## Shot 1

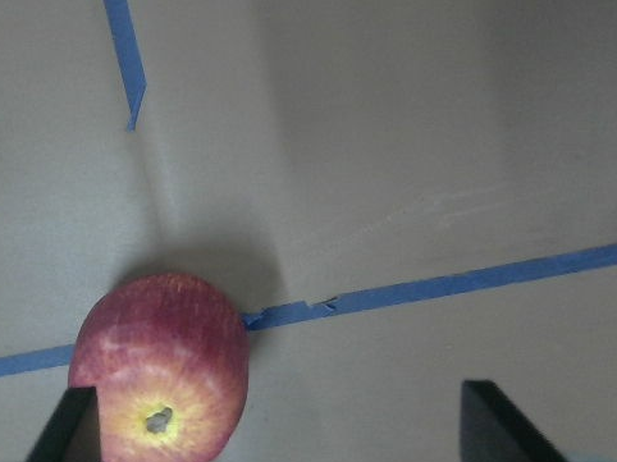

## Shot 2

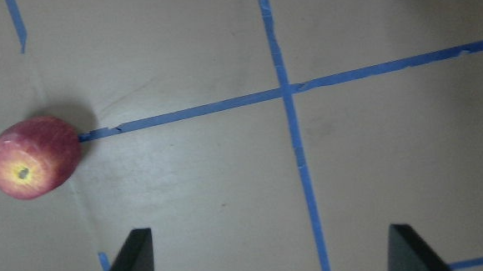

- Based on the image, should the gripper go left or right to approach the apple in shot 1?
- Left.
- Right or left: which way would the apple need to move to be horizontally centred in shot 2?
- Right.
